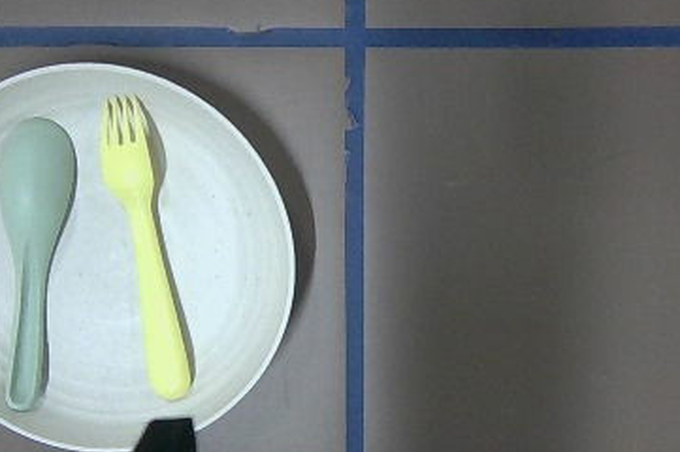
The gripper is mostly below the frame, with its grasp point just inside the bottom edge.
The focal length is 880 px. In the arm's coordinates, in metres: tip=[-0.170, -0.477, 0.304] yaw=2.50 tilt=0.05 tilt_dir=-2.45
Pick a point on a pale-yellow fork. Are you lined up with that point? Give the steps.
Pale-yellow fork: pixel (145, 247)
Where the gripper would land: (424, 211)
Error right in the picture ≈ -0.143 m
Error up in the picture ≈ -0.014 m
Picture right, in the arm's axes = (cos(yaw), sin(yaw)) = (cos(2.50), sin(2.50)) = (-0.801, 0.598)
Picture up, in the arm's axes = (-sin(yaw), cos(yaw)) = (-0.598, -0.801)
Move = error right × picture right + error up × picture up = -0.143 × (-0.801, 0.598) + (-0.014) × (-0.598, -0.801) = (0.123, -0.074) m
Goal = tip + move = (-0.170, -0.477) + (0.123, -0.074) = (-0.047, -0.551) m
Length of the move = √(0.123² + (-0.074)²) = 0.144 m
Lined up (within 0.02 m)? 0.144 ≥ 0.02, so no
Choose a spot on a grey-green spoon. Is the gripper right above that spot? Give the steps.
Grey-green spoon: pixel (29, 247)
Where the gripper would land: (424, 211)
Error right in the picture ≈ -0.202 m
Error up in the picture ≈ -0.014 m
Picture right, in the arm's axes = (cos(yaw), sin(yaw)) = (cos(2.50), sin(2.50)) = (-0.801, 0.598)
Picture up, in the arm's axes = (-sin(yaw), cos(yaw)) = (-0.598, -0.801)
Move = error right × picture right + error up × picture up = -0.202 × (-0.801, 0.598) + (-0.014) × (-0.598, -0.801) = (0.170, -0.110) m
Goal = tip + move = (-0.170, -0.477) + (0.170, -0.110) = (0.000, -0.587) m
Length of the move = √(0.170² + (-0.110)²) = 0.202 m
Lined up (within 0.02 m)? 0.202 ≥ 0.02, so no
